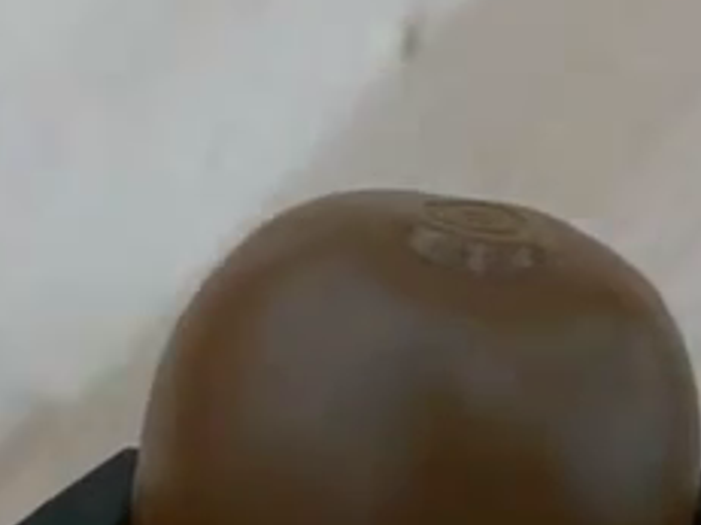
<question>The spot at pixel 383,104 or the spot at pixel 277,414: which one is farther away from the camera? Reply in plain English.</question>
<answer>Of the pair the spot at pixel 383,104 and the spot at pixel 277,414, the one farther out is the spot at pixel 383,104.</answer>
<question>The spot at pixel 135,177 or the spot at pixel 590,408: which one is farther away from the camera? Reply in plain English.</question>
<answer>Of the pair the spot at pixel 135,177 and the spot at pixel 590,408, the one farther out is the spot at pixel 135,177.</answer>
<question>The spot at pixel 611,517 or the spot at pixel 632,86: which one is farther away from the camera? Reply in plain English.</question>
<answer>Of the pair the spot at pixel 611,517 and the spot at pixel 632,86, the one farther out is the spot at pixel 632,86.</answer>
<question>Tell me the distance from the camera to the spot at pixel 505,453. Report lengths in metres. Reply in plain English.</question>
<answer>The spot at pixel 505,453 lies at roughly 0.075 meters from the camera.</answer>
